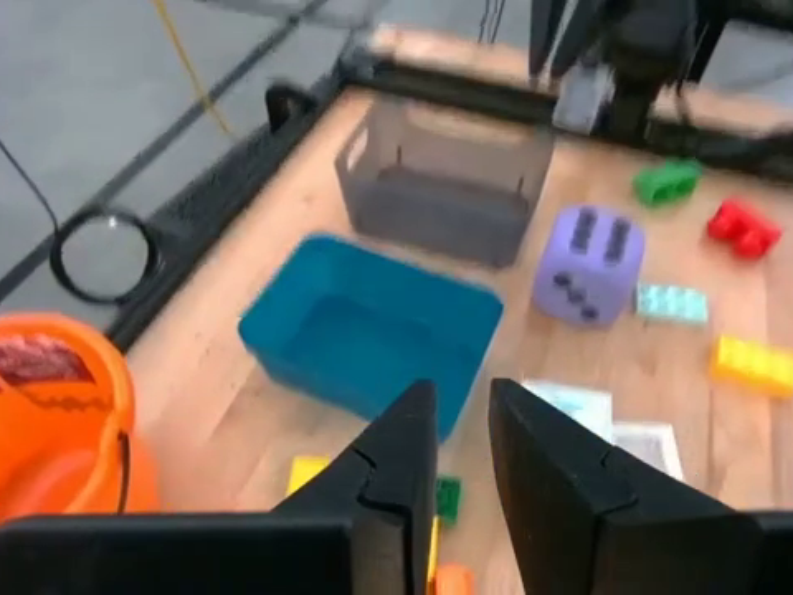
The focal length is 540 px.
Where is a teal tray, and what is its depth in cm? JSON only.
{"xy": [364, 337], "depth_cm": 48.3}
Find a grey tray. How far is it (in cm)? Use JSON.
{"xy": [445, 182], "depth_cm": 61.1}
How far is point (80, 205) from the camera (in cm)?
180.1
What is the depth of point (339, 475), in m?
0.066
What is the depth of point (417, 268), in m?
0.451
